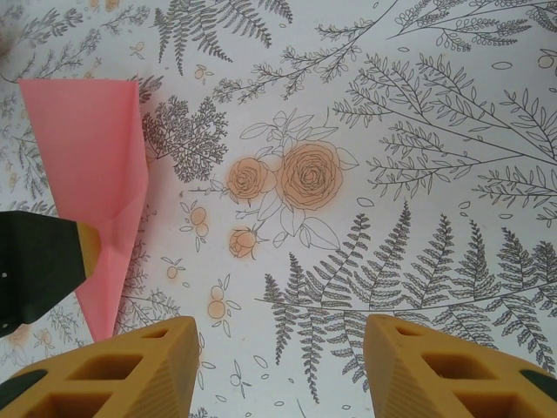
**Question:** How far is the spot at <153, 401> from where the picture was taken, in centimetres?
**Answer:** Somewhere near 6.5 cm.

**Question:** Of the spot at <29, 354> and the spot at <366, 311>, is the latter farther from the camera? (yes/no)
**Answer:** no

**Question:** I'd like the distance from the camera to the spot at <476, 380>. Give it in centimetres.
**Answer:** 6.0 cm from the camera.

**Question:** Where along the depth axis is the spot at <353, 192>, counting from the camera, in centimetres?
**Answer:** Roughly 18.3 cm.

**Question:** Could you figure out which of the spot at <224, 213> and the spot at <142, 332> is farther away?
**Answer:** The spot at <224, 213> is more distant.

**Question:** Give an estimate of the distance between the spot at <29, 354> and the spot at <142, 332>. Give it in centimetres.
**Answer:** It's about 28.7 cm.

